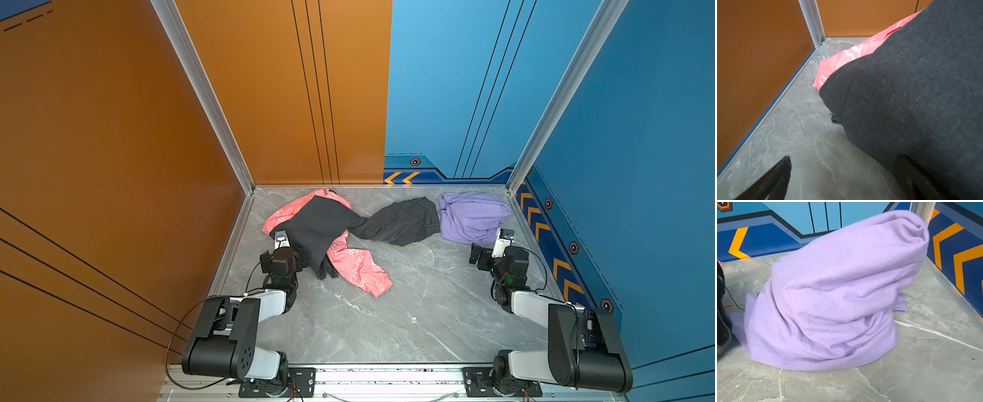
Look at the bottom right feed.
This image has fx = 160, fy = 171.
Operator: Judging by the image, how wide do you think the cloth located at [830, 293] is?
Options: 55mm | 95mm | 164mm
Robot: 164mm
Operator: Next: overall length of the cloth located at [830, 293].
Options: 271mm | 141mm | 74mm | 518mm
Robot: 271mm
Operator: Estimate depth: the cloth located at [830, 293].
Options: 89mm | 190mm | 42mm | 407mm
Robot: 190mm
